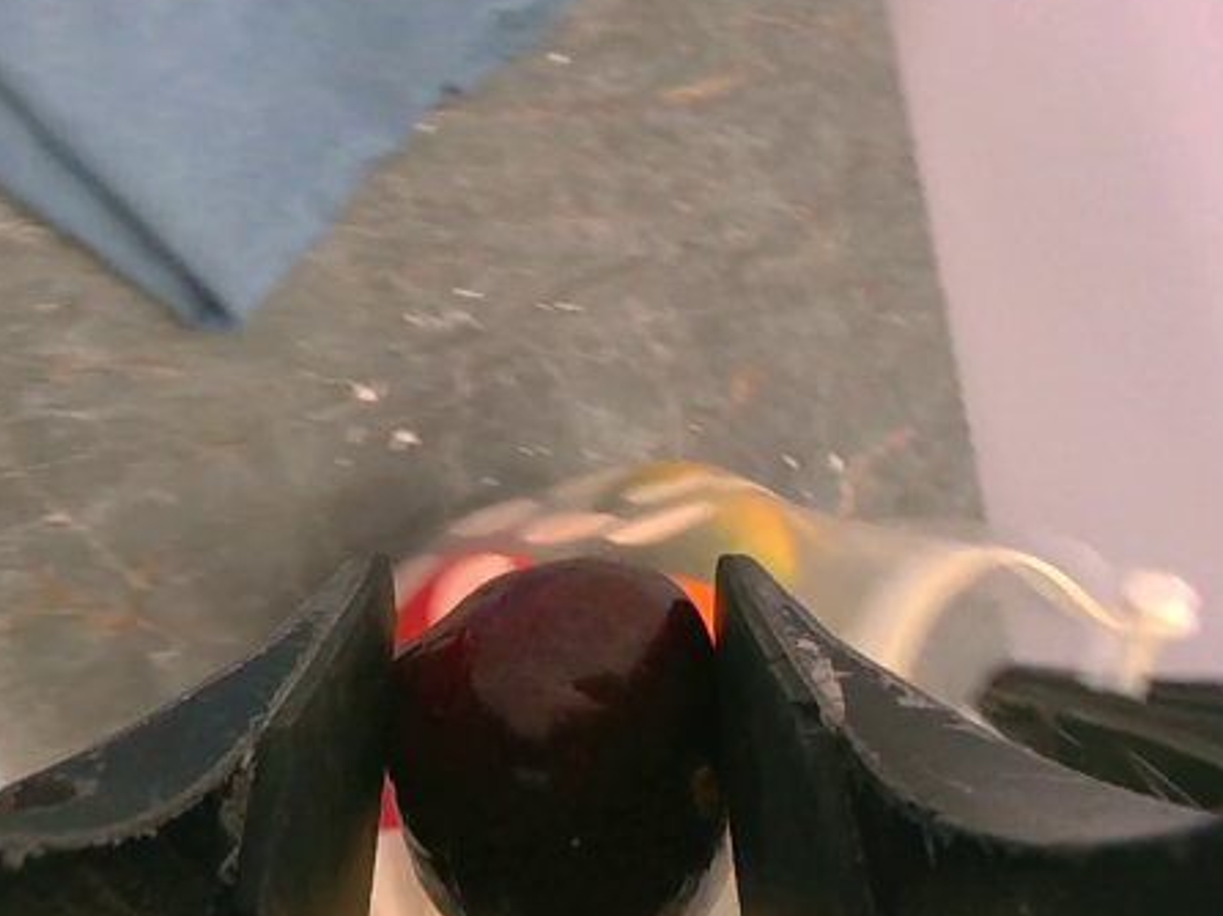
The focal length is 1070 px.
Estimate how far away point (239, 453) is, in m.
0.385
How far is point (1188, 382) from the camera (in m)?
0.710
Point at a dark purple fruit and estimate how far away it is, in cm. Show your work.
Position in the image: (555, 717)
Edges: (394, 785), (719, 762)
Size in the image = √((719 - 394)² + (785 - 762)²) = 326 px
True size ≈ 3.8 cm
Distance = focal length × true size / size in the image = 1070 × 3.8 / 326 = 12.5 cm
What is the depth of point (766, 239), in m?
0.641
